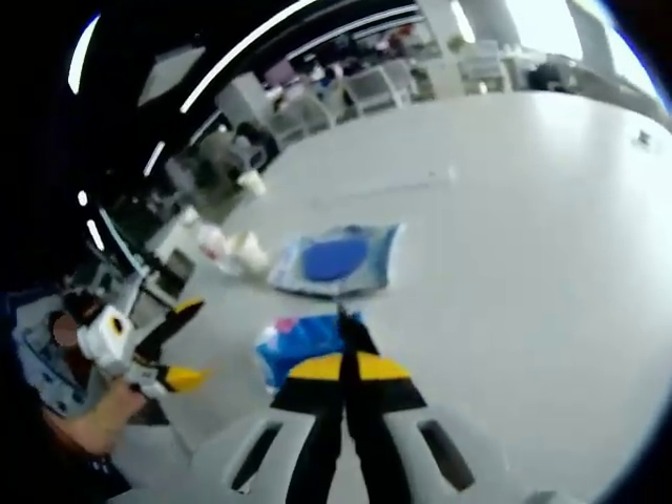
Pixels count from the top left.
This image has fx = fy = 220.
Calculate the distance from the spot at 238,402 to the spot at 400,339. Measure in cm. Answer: 24.9 centimetres
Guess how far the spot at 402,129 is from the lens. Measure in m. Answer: 0.554 metres
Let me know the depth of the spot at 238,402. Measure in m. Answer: 0.248 metres
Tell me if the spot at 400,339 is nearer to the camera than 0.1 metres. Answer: no
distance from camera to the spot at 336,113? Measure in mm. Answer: 2027 millimetres
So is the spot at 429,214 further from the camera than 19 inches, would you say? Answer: no
